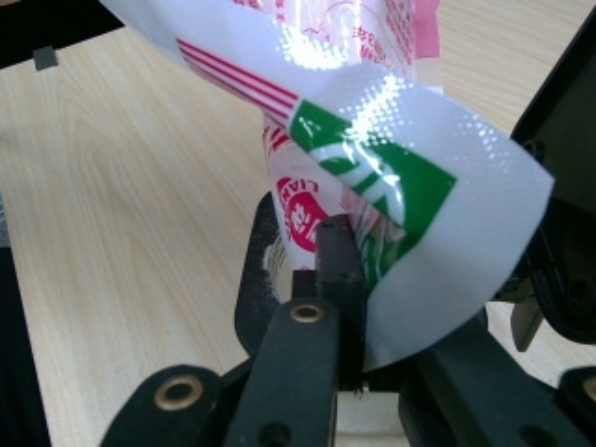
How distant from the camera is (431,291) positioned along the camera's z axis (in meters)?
0.066

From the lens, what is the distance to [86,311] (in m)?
0.227

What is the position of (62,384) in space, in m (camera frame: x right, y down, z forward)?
(-0.116, 0.079, 0.203)

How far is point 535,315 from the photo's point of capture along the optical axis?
13.5 centimetres

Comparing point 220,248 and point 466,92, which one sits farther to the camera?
point 466,92

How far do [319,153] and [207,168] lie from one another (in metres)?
0.233

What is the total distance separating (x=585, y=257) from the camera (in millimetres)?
94

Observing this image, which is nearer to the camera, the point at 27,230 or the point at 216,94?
the point at 27,230

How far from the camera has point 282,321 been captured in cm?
7.1

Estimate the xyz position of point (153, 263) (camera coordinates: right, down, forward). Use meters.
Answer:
(-0.085, 0.024, 0.243)

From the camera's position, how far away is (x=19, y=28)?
83.2 centimetres

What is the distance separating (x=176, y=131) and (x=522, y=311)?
272 mm

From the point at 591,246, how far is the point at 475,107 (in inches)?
9.30

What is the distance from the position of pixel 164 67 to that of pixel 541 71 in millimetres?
331

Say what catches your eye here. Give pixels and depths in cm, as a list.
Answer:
- bag (386, 203): 6.6 cm

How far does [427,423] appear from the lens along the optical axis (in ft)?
0.235

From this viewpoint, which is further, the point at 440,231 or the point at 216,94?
the point at 216,94

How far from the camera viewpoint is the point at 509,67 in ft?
1.072
